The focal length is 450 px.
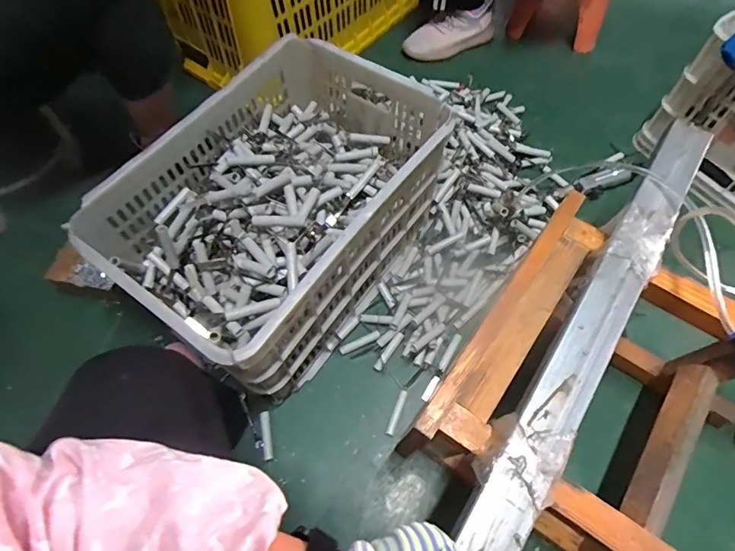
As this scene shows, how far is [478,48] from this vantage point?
127.7 cm

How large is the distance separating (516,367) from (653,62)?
1131 mm

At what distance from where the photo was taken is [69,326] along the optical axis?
89.8 centimetres

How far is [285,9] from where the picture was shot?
1035 mm

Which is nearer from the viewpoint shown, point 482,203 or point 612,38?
point 482,203

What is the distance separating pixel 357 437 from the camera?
0.760 m

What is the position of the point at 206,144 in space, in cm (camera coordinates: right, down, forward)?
(-27.8, -22.6, 77.7)

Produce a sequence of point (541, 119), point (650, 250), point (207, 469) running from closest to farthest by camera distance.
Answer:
point (207, 469), point (650, 250), point (541, 119)

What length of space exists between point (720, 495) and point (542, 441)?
0.478 m

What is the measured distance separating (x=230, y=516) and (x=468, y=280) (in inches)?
25.46

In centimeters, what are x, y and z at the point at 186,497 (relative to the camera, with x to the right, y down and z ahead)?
(-11.5, 14.0, 28.4)

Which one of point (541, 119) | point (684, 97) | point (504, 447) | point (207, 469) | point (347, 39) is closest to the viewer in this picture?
point (207, 469)

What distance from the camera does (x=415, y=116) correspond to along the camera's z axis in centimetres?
79.1

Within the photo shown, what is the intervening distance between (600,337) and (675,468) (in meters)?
0.245

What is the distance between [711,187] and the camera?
96.3cm

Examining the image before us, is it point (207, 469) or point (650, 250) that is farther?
point (650, 250)

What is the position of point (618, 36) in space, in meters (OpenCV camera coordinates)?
(0.694, -0.660, 1.243)

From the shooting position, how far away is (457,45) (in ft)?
4.078

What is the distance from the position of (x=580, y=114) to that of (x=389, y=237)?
27.18 inches

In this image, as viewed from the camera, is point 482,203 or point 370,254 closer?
point 370,254

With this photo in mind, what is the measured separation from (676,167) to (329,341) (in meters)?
0.596

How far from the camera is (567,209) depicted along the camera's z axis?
612 millimetres

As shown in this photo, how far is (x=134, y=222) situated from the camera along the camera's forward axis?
71.9cm
